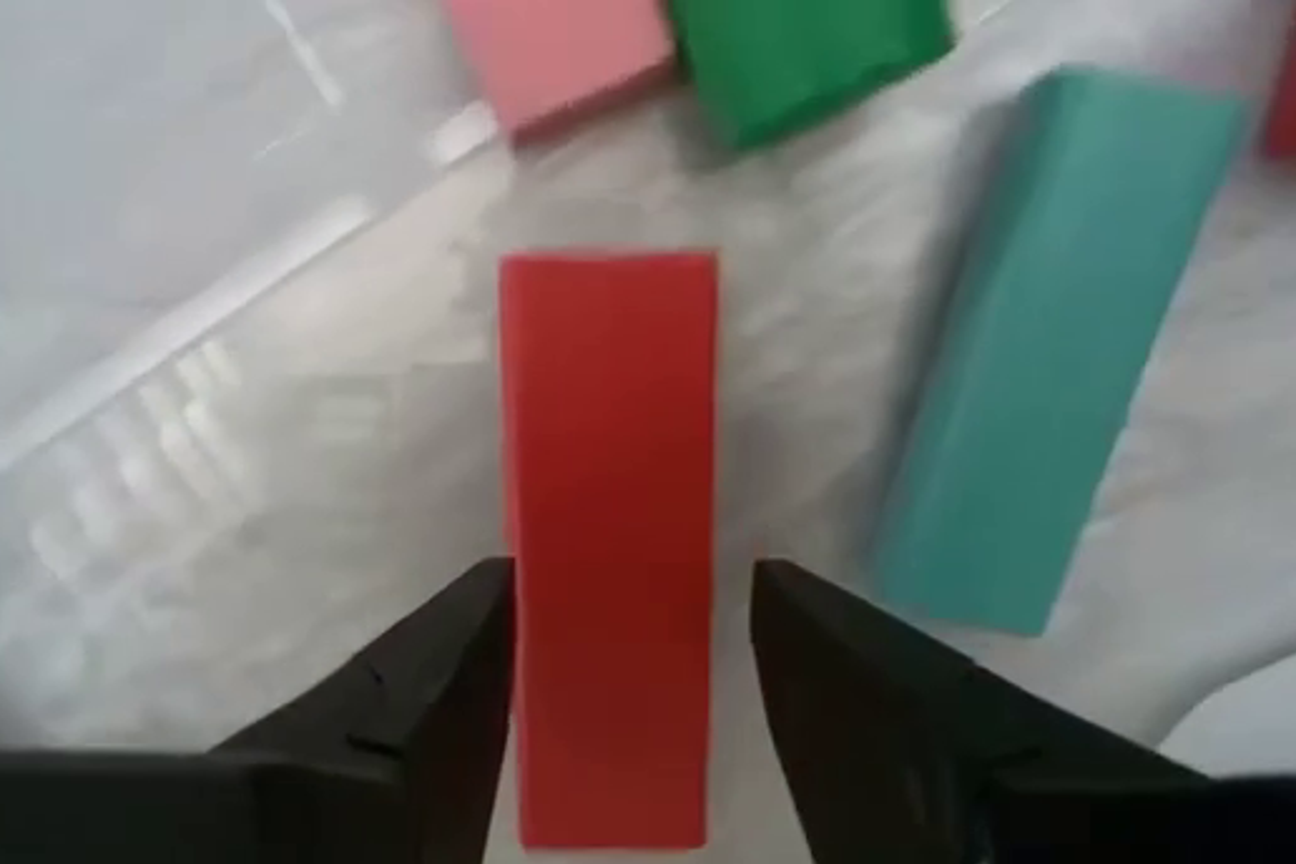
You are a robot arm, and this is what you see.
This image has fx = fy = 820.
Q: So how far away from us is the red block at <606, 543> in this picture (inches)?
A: 4.4 in from the camera.
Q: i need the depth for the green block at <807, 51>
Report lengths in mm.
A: Depth: 94 mm.
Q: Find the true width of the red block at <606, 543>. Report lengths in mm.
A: Looks like 27 mm.
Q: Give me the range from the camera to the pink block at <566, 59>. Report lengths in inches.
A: Close to 4.0 in.
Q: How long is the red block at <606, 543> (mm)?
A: Estimated 87 mm.
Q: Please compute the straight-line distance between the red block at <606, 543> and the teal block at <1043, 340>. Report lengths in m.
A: They're about 0.065 m apart.
